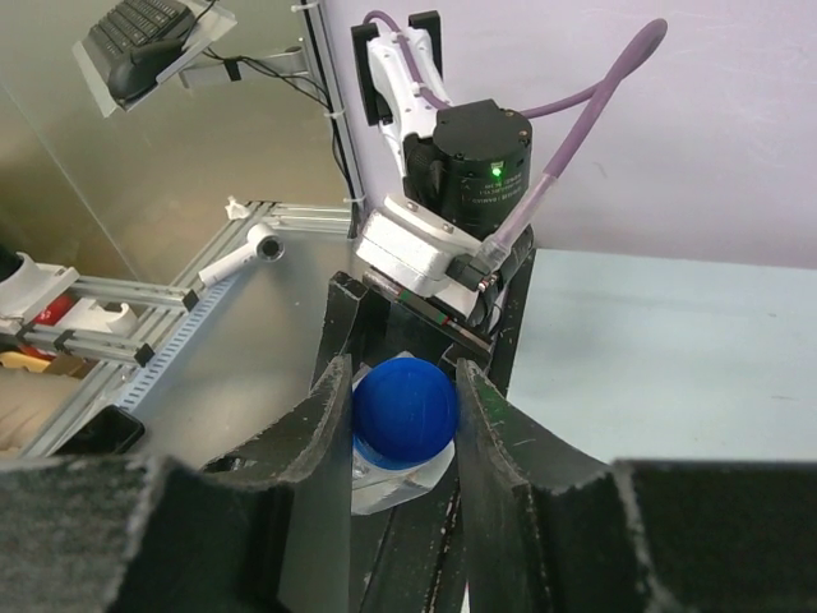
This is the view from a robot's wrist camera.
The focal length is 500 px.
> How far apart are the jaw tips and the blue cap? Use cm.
2.4
